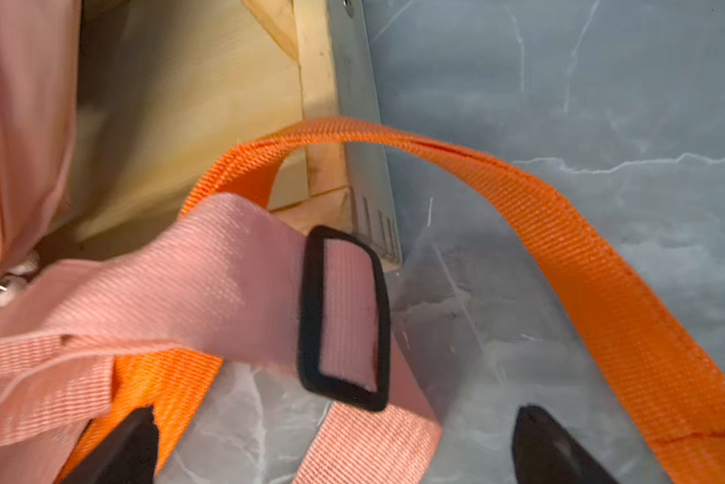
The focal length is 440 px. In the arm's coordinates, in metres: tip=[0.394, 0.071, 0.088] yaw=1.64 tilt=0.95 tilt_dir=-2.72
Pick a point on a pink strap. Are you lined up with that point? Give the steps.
Pink strap: at (333, 476)
Where the gripper would land, going straight down: (424, 414)
Offset right in the image ≈ -0.034 m
Offset up in the image ≈ -0.020 m
Image right, in the arm's axes = (cos(yaw), sin(yaw)) = (cos(1.64), sin(1.64)) = (-0.069, 0.998)
Image up, in the arm's axes = (-sin(yaw), cos(yaw)) = (-0.998, -0.069)
Move = offset right × image right + offset up × image up = -0.034 × (-0.069, 0.998) + (-0.020) × (-0.998, -0.069) = (0.022, -0.033) m
Goal = tip + move = (0.394, 0.071) + (0.022, -0.033) = (0.416, 0.038) m
Distance to move = √(0.022² + (-0.033)²) = 0.040 m
Lined up (within 0.02 m)? 0.040 ≥ 0.02, so no
